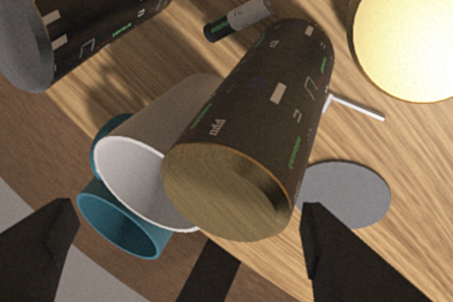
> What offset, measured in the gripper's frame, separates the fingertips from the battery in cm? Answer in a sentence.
In gripper coordinates, the offset from the fingertips to the battery is 2.1 centimetres to the right, 4.8 centimetres up and 12.3 centimetres forward.
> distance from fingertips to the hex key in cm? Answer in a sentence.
The Euclidean distance from the gripper fingertips to the hex key is 15.1 centimetres.
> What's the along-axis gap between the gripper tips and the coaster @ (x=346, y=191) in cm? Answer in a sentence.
Depth-wise, along the approach, the coaster lies in front of the fingers by 12.3 centimetres.
